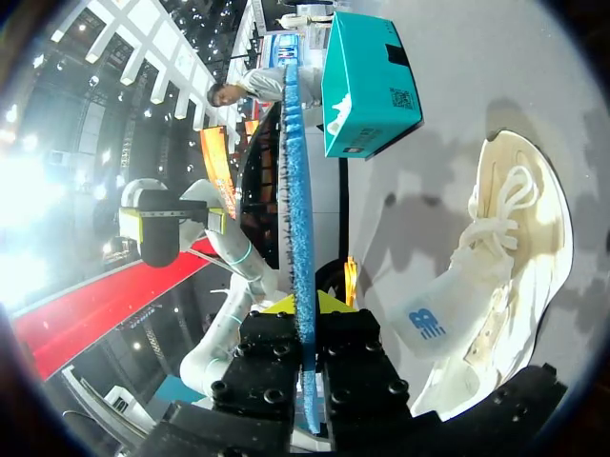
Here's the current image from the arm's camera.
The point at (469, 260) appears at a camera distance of 0.4 feet.
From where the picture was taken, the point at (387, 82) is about 0.9 feet away.
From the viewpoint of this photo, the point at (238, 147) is 20.7 feet away.
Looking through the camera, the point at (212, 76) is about 19.2 feet away.
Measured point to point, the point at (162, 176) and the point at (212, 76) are 15.1 feet apart.
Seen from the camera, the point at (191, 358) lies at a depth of 1.2 feet.
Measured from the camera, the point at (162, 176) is 15.5 feet away.
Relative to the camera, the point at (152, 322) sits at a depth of 12.7 feet.
